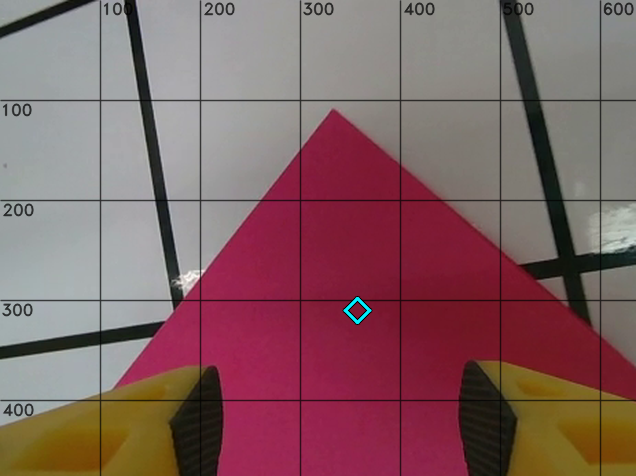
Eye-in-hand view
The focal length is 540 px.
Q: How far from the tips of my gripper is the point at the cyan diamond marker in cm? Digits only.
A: 4.1
